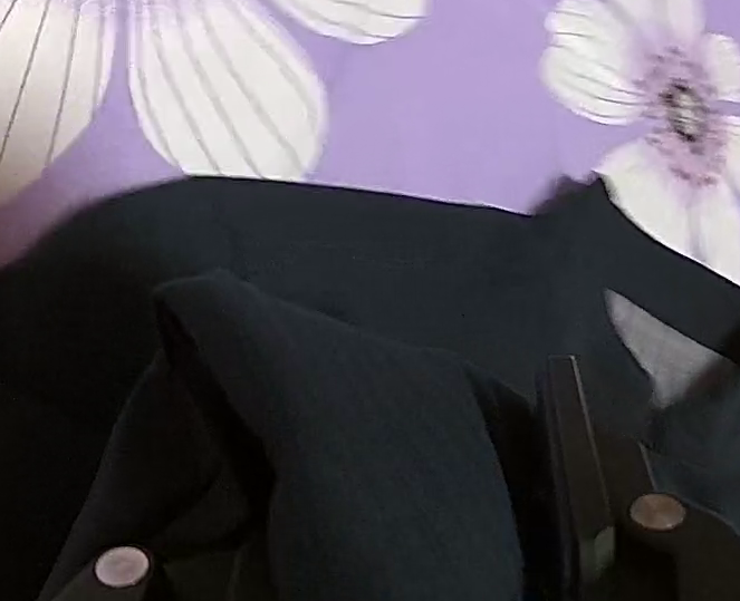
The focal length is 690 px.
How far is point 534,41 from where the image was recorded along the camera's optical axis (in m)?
0.297

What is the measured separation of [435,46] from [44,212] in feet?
0.546

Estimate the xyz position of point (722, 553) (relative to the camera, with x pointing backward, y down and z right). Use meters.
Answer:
(-0.069, 0.031, 0.039)

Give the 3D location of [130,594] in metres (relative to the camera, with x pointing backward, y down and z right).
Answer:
(-0.071, 0.034, -0.028)

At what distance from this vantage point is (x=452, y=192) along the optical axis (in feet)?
0.838

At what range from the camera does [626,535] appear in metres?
0.077

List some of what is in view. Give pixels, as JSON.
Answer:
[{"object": "navy garment", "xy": [378, 484]}]

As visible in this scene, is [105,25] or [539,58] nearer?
[105,25]

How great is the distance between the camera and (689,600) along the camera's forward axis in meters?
0.063

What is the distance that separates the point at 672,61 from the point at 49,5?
358 mm

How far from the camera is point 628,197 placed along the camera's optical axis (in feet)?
1.077

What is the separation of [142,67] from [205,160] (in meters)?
0.034

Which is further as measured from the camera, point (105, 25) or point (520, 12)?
point (520, 12)

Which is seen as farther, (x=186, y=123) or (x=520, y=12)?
(x=520, y=12)

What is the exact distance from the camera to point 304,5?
8.80 inches

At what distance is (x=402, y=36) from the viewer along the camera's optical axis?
250mm

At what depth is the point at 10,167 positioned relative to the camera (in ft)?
0.529

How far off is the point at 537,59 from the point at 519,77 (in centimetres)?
1.9
